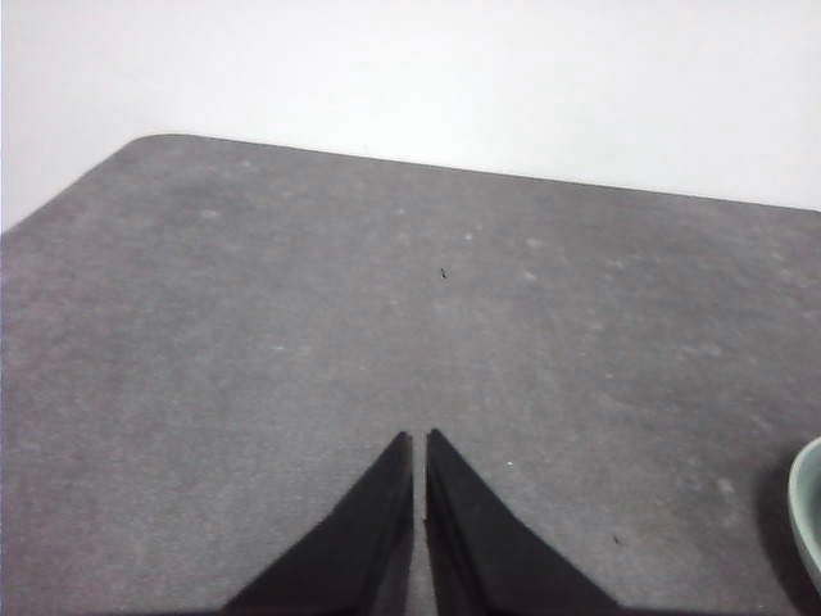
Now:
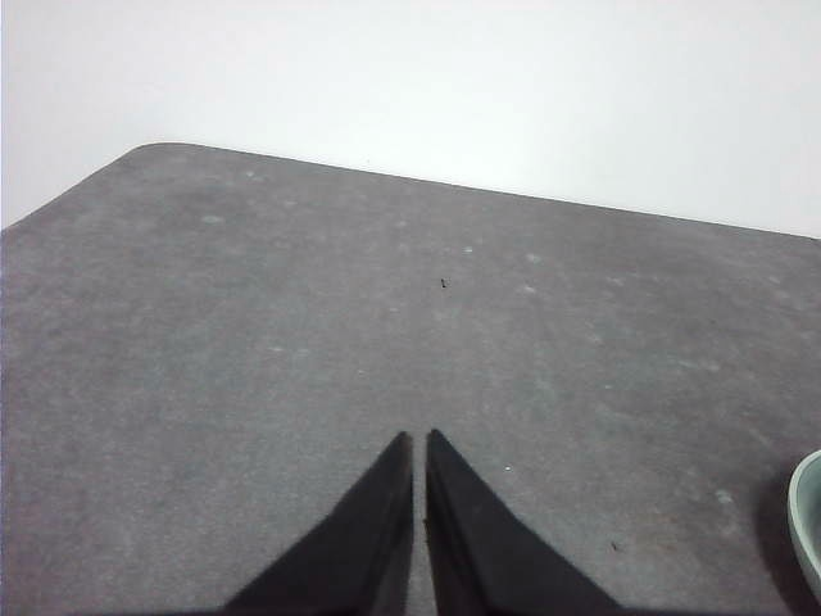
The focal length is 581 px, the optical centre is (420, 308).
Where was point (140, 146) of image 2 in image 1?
[136, 139]
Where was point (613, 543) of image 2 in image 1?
[615, 536]
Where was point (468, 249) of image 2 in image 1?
[468, 236]
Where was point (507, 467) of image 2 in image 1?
[509, 462]
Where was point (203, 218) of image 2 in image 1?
[201, 214]
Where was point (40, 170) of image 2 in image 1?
[37, 165]
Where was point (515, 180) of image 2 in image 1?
[514, 161]
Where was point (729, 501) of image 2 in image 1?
[730, 490]
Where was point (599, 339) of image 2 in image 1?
[600, 326]
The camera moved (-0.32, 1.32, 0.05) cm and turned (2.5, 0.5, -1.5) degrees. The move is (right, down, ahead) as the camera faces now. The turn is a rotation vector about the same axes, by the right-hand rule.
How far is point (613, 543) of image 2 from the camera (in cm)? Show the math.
Match in image 1: (615, 536)
Lens distortion: small
Corrected for the turn = (615, 536) rotated by (-2.5, -0.5, 1.5) degrees = (606, 570)
Shift in y = 570 − 543 = 27 px
Pixels from centre = 570 − 308 = 262 px
Depth = (focal length × move down − pixels from centre × move ahead) ÷ shift = (581 × 1.32 − 262 × 0.05) ÷ 27 = (766.92 − 13.1) ÷ 27 = 753.82 ÷ 27 = 27.9 cm
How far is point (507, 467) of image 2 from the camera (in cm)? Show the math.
Match in image 1: (509, 462)
Lens distortion: small
Corrected for the turn = (509, 462) rotated by (-2.5, -0.5, 1.5) degrees = (500, 491)
Shift in y = 491 − 467 = 24 px
Pixels from centre = 491 − 308 = 183 px
Depth = (focal length × move down − pixels from centre × move ahead) ÷ shift = (581 × 1.32 − 183 × 0.05) ÷ 24 = (766.92 − 9.15) ÷ 24 = 757.77 ÷ 24 = 31.6 cm
